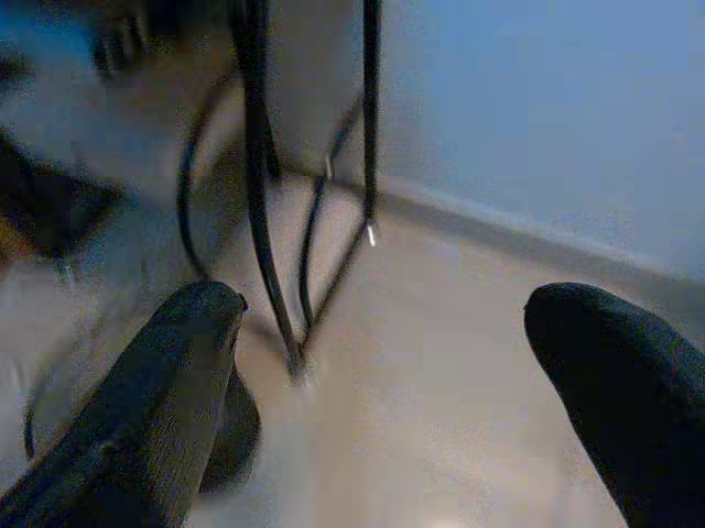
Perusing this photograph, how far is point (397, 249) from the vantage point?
900 mm

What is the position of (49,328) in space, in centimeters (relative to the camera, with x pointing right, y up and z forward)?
(-58.4, -13.3, 85.4)

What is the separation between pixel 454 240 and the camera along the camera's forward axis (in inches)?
35.53

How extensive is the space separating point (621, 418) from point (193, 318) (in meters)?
0.074

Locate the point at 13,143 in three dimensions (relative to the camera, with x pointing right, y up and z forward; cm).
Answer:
(-59.4, 20.4, 77.9)

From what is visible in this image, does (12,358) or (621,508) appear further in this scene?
(12,358)

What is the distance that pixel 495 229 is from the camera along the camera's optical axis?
0.887m

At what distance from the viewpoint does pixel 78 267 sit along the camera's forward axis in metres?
0.914

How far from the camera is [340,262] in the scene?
88.0cm

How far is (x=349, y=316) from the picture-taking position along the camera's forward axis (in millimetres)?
847

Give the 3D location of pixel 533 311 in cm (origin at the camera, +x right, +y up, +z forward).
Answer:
(4.0, -1.2, 9.9)

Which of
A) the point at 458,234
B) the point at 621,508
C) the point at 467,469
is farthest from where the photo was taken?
the point at 458,234

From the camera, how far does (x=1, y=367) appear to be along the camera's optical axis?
32.21 inches

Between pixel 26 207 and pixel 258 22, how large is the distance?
0.726m

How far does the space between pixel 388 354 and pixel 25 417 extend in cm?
64.8

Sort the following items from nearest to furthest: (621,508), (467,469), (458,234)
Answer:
(621,508) → (467,469) → (458,234)

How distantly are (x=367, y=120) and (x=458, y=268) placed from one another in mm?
340

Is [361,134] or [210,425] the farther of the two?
[361,134]

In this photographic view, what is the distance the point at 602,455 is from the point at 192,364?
72 mm

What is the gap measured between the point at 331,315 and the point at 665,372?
0.799 meters

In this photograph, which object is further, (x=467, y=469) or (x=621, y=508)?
(x=467, y=469)

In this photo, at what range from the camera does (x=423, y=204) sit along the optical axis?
916 mm

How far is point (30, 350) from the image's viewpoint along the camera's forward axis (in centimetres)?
83.5
